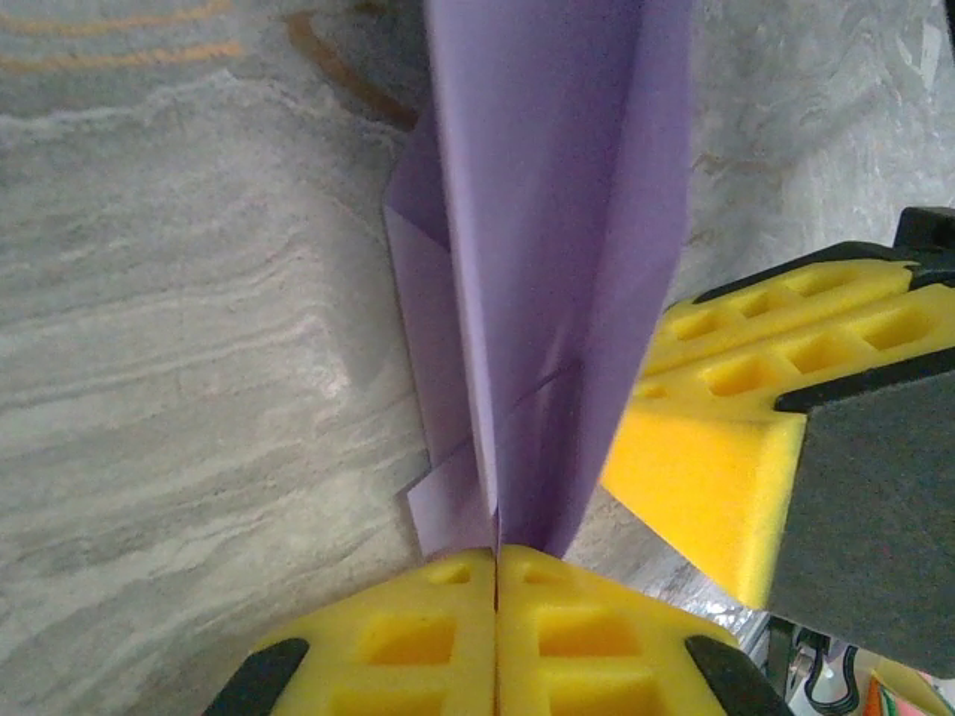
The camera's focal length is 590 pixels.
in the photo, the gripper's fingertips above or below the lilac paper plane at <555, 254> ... below
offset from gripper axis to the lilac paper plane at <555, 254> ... right by 0.010 metres and up by 0.046 metres
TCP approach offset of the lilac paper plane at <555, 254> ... 0.024 metres
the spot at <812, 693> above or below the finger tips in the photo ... below
